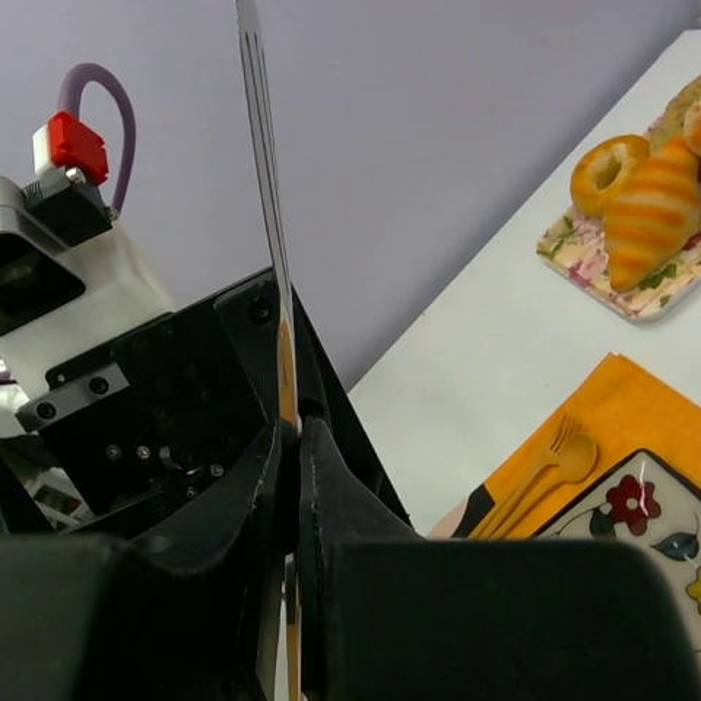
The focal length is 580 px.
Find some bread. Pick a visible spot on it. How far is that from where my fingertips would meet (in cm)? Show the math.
Where the fingertips would meet: pixel (298, 429), depth ≈ 14.9 cm
Bread: pixel (652, 218), depth ≈ 51.7 cm
Ahead = object depth - fingertip depth = 51.7 - 14.9 = 36.8 cm
Right of the fingertips ≈ 30.6 cm
Down from the fingertips ≈ -14.2 cm
Total distance = √(ahead² + right² + down²) = √(36.8² + 30.6² + (-14.2)²) = 49.9 cm
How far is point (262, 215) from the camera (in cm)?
75.9
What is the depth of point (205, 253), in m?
0.77
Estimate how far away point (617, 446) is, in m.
0.47
